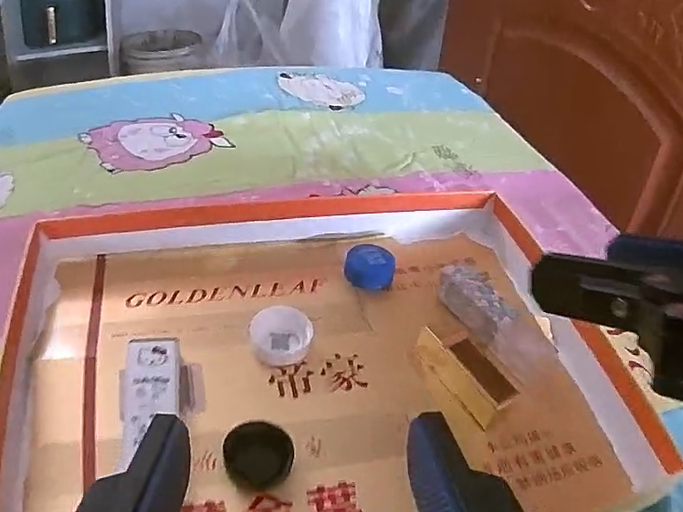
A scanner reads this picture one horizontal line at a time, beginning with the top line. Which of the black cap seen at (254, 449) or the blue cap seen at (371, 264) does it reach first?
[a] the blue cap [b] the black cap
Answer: a
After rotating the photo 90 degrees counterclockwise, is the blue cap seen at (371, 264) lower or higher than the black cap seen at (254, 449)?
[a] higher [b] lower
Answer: a
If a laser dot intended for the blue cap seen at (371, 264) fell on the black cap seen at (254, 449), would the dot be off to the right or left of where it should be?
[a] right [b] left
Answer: b
